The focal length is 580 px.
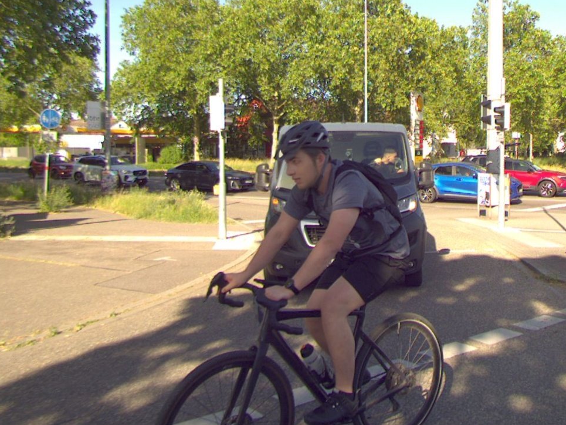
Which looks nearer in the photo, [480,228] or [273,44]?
[480,228]

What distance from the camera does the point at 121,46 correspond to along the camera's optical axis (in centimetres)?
5631

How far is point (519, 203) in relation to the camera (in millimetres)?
19951

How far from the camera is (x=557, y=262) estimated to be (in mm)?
8390

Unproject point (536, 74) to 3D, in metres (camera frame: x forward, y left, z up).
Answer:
(42.70, -19.78, 10.33)

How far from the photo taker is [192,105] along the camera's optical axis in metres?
59.4

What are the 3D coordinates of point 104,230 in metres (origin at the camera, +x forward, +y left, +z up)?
(13.90, 3.95, -0.37)

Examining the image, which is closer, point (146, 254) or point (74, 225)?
point (146, 254)

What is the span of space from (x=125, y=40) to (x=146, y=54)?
4.91m

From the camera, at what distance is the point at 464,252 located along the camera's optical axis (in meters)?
9.91

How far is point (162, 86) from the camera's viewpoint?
5343 cm

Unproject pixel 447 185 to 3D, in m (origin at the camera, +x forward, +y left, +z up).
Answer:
(21.34, -6.20, 0.95)

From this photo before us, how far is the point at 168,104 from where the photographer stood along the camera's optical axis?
207 feet

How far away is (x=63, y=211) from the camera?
19.0 m

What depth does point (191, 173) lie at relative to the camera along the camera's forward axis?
2888 centimetres

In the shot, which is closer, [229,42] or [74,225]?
[74,225]

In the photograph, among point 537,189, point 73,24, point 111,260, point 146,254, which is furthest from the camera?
point 537,189

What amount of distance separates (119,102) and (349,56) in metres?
28.0

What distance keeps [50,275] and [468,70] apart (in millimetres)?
41442

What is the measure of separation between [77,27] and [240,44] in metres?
27.8

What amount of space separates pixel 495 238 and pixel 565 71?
177ft

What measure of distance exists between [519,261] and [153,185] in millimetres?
25318

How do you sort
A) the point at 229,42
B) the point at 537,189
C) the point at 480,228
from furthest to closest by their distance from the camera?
1. the point at 229,42
2. the point at 537,189
3. the point at 480,228
